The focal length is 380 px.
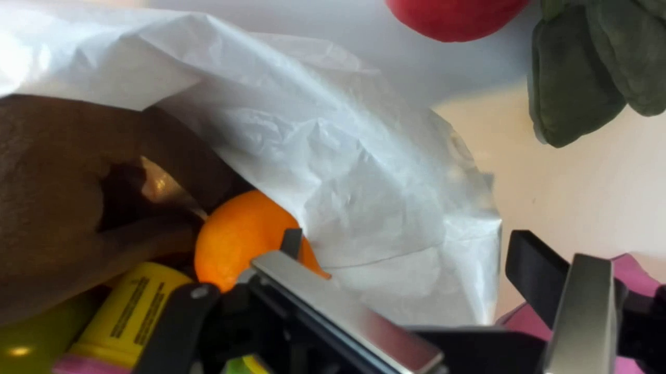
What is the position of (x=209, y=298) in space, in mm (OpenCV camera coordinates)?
(-32, 28, 99)

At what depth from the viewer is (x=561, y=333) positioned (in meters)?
0.084

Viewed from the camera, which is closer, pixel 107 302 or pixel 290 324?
pixel 290 324

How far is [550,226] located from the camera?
10.45 inches

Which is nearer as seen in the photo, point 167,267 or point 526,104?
point 167,267

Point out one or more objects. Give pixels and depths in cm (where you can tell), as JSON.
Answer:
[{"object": "pink cloth", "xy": [629, 275]}, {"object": "orange", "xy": [239, 234], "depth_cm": 17.8}]

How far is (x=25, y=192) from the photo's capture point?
0.145 metres

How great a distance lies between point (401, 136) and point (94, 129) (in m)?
0.131

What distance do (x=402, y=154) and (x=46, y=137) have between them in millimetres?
141

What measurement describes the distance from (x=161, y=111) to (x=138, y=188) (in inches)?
1.95

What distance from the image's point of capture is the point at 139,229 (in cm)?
19.2

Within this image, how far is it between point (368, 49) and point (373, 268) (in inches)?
4.61

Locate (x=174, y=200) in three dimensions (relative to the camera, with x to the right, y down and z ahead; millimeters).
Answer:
(-90, 6, 214)

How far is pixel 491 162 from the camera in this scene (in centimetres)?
24.1

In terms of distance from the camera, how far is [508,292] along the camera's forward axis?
0.288m

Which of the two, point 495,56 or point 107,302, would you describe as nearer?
point 107,302

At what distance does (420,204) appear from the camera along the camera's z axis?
0.171 metres

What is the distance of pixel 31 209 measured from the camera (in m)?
0.147
